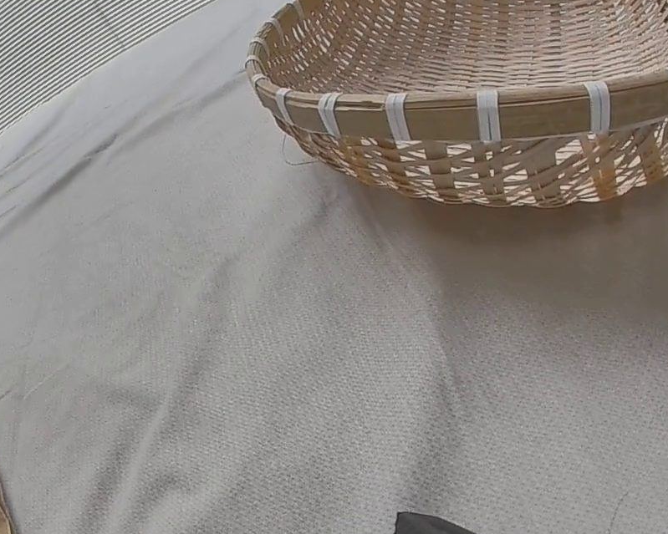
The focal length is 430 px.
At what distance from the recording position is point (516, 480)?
0.134m

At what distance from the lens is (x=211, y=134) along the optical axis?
14.88 inches

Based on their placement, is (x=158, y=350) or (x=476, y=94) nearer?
(x=476, y=94)

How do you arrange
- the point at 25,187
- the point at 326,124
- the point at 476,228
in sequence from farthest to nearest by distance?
the point at 25,187 > the point at 476,228 > the point at 326,124

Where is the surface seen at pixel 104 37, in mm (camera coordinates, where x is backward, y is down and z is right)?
(-996, -648, -578)

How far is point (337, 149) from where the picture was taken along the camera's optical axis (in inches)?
7.91

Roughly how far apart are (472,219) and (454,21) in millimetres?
208

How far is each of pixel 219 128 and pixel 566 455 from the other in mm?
359

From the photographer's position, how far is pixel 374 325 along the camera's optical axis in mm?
191

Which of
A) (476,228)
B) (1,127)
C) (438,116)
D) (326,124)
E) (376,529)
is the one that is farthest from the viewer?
(1,127)

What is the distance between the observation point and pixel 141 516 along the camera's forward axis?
0.149 metres

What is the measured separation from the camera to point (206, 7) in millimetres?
895

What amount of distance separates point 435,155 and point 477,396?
0.090 metres

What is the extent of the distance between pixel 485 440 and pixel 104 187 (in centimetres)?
38.2

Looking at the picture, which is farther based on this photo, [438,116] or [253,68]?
[253,68]

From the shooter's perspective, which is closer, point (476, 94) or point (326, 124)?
point (476, 94)

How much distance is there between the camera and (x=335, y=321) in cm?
19.7

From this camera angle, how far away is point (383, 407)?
0.533 ft

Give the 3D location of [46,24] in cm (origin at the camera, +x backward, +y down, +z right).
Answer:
(-90.3, -67.8, -71.1)

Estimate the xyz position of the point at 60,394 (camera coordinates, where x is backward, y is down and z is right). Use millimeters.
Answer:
(-207, 74, -153)

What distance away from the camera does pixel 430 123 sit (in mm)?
155

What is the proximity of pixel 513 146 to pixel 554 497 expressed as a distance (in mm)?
115

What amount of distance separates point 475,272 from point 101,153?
42.5 centimetres
